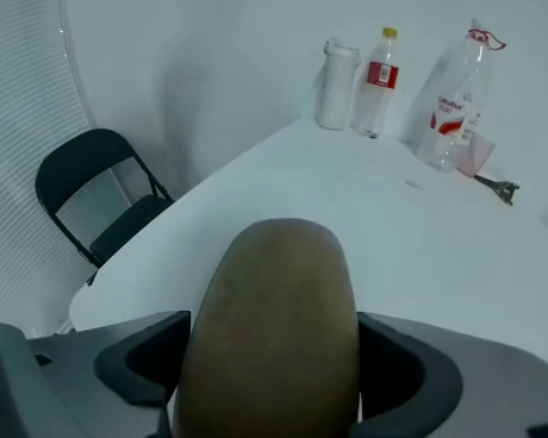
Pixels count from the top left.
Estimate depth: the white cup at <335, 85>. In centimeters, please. The depth is 32.9 centimeters.
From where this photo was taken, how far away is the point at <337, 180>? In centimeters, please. The point at <337, 180> sits about 25.6 centimeters away.
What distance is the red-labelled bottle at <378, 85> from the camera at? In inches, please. Roughly 11.7 inches from the viewpoint.
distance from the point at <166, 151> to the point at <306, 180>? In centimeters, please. My estimate is 84.5 centimeters.
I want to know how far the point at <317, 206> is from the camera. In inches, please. About 8.5 inches from the camera.
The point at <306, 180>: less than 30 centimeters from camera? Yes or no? yes
